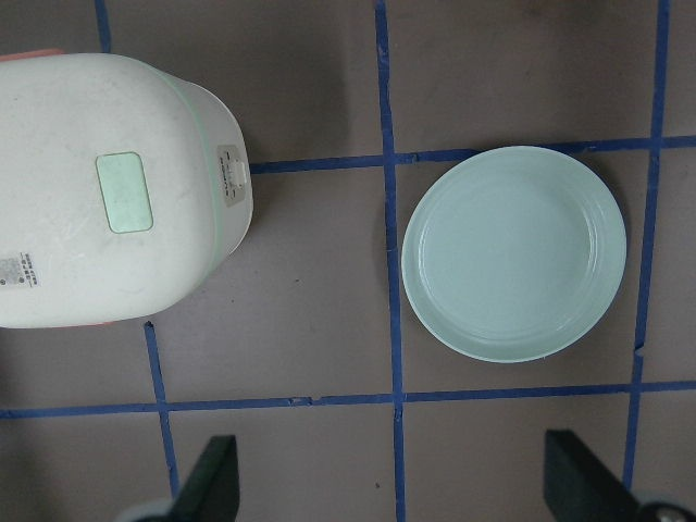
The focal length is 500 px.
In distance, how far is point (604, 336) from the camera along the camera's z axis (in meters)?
0.495

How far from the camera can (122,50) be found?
0.448 m

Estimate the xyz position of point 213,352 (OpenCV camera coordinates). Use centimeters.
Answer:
(-14.4, 9.7, 51.3)

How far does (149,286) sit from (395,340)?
0.875 ft

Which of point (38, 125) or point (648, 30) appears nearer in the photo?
point (38, 125)

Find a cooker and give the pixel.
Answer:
(120,196)

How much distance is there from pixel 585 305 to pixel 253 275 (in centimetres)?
31.9

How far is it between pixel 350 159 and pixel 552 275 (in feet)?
0.719

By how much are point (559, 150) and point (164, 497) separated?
54.7 cm

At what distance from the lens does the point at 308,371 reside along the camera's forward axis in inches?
20.26

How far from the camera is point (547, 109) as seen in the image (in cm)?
44.8

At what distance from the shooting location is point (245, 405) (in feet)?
1.726

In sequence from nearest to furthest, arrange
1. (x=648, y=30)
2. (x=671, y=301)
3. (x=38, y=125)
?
(x=38, y=125) → (x=648, y=30) → (x=671, y=301)

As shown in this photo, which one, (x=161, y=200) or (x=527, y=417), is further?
(x=527, y=417)

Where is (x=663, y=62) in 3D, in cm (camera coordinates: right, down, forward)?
(26.9, -17.0, 43.5)

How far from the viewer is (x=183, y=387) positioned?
52.4 centimetres

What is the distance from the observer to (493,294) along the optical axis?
1.575ft

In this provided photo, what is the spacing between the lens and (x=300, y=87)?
1.477 ft
